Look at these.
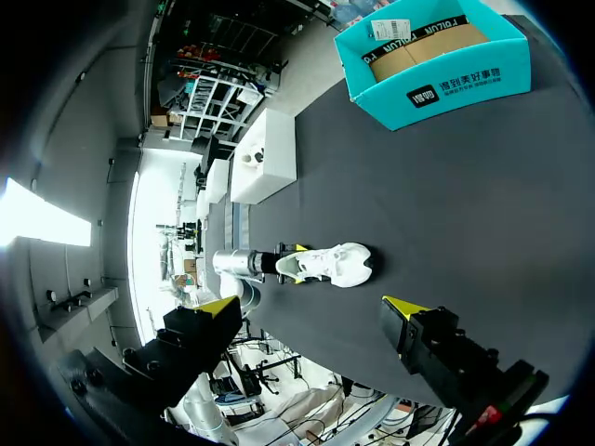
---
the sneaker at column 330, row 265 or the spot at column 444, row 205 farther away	the sneaker at column 330, row 265
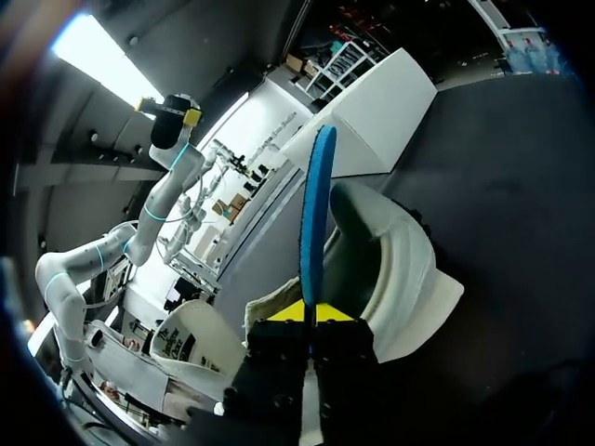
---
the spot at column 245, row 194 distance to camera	405 cm
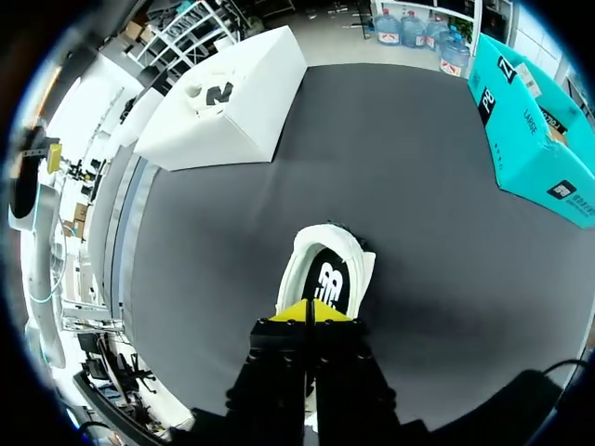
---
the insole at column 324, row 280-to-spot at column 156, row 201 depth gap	23 cm
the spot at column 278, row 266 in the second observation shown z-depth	44 cm
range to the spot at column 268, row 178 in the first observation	67 cm
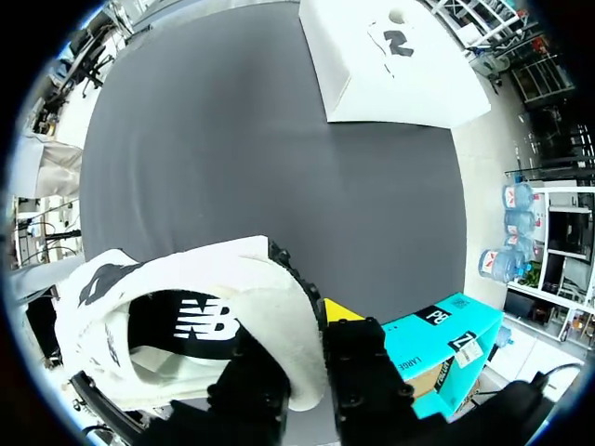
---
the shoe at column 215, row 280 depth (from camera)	8 cm
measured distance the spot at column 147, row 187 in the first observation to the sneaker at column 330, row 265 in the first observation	497 cm
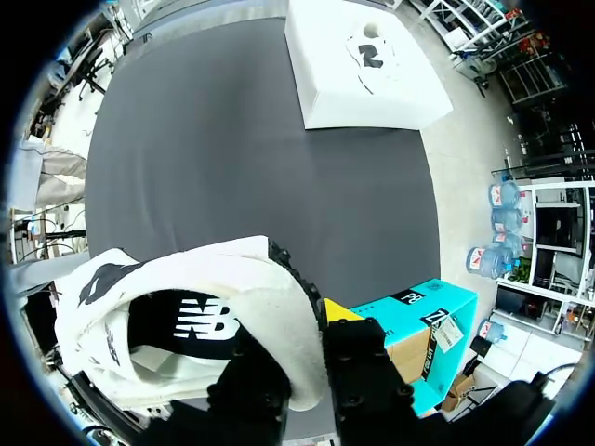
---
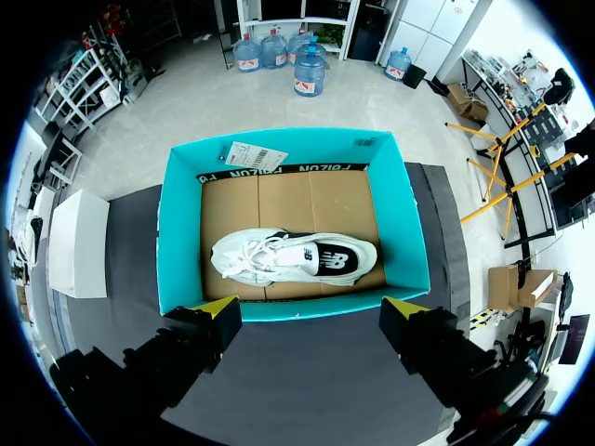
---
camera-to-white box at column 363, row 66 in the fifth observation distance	24 cm
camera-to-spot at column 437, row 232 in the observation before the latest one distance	44 cm
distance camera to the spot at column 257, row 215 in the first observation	98 cm
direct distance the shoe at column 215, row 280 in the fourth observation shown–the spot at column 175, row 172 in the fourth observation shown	30 cm
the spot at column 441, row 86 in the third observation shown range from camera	26 cm
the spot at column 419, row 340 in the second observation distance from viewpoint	12 cm
